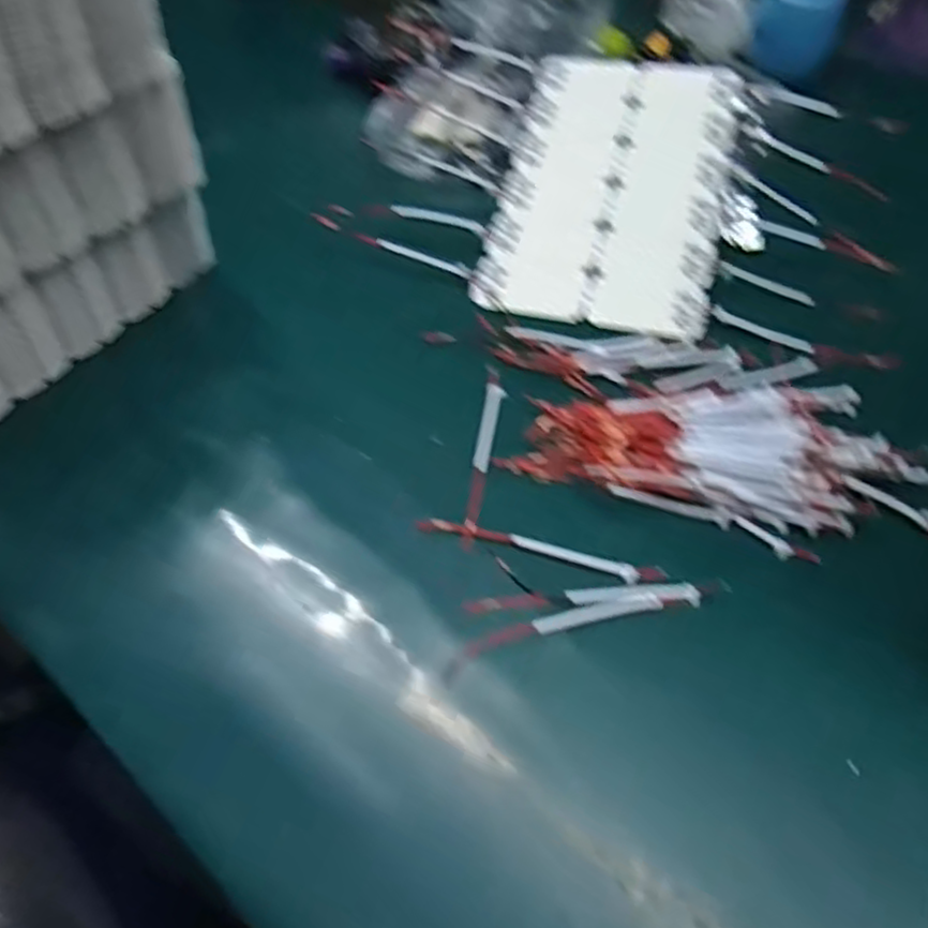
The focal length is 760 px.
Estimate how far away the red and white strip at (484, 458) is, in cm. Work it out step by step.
Edge pixels: (498, 373), (472, 529)
Actual span: about 10.8 cm
Apparent span = sqrt((498 - 472)^2 + (529 - 373)^2) = 158 px
Depth = focal length * actual span / apparent span = 760 * 10.8 / 158 = 51.9 cm
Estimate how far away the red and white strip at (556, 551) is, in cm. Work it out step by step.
Edge pixels: (421, 520), (659, 581)
Actual span: about 15.1 cm
Apparent span = sqrt((659 - 421)^2 + (581 - 520)^2) = 246 px
Depth = focal length * actual span / apparent span = 760 * 15.1 / 246 = 46.7 cm
